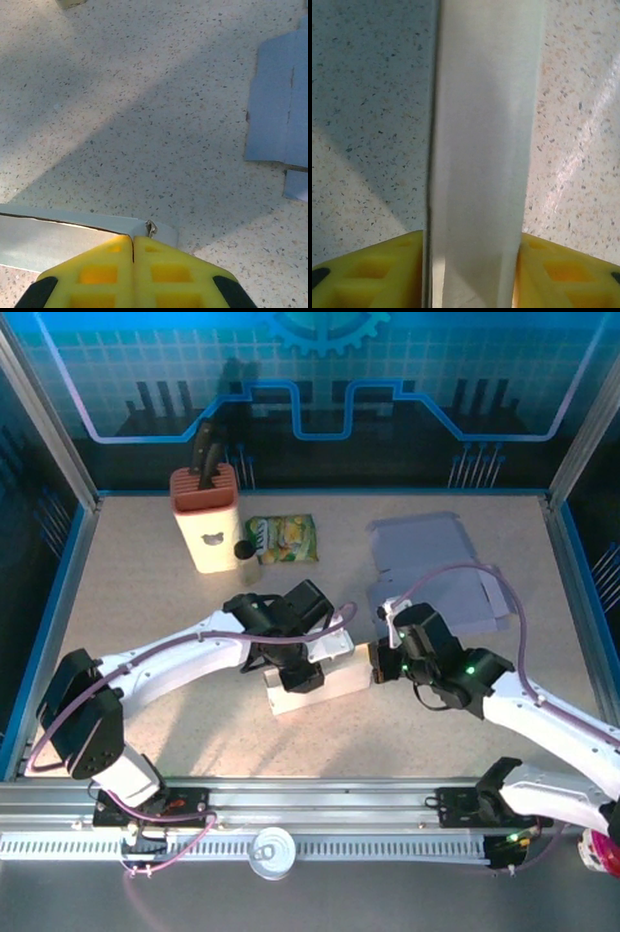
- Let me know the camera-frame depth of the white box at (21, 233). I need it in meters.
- 0.117 meters.
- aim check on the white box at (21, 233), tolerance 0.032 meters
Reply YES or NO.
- NO.
